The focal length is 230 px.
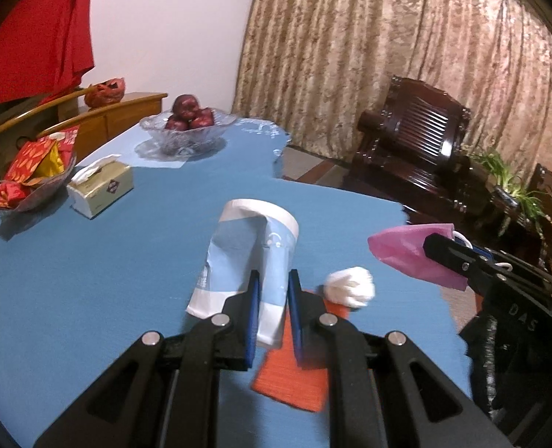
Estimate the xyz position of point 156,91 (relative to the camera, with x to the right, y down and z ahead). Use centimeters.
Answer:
(-92.1, -102.7, 134.8)

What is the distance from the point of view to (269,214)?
119mm

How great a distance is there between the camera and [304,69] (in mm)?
1769

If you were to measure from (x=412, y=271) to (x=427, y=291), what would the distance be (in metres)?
0.22

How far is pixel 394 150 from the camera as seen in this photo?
151.4 cm

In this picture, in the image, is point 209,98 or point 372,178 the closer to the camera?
point 372,178

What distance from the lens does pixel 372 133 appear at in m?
1.14

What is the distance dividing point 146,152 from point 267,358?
1.921 ft

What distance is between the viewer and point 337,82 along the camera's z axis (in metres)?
1.72

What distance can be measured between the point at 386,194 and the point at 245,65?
1980mm

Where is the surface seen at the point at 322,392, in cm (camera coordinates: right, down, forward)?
(4.4, 15.6, 16.4)

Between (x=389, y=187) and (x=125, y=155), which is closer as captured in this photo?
(x=125, y=155)

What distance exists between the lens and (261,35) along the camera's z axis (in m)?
1.73

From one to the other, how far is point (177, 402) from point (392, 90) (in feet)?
6.32

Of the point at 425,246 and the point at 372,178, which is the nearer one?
the point at 425,246

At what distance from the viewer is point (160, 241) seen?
0.967 feet

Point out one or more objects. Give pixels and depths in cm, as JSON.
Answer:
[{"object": "flat orange cloth", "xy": [291, 378], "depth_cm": 17.0}, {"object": "tissue box", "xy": [100, 187], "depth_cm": 29.6}, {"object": "crushed blue-and-white paper cup", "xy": [250, 253], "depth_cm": 12.3}, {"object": "blue table", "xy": [88, 275], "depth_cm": 21.9}, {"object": "white crumpled tissue ball", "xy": [351, 286], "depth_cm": 23.8}]

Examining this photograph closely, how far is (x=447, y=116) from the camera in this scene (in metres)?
1.22
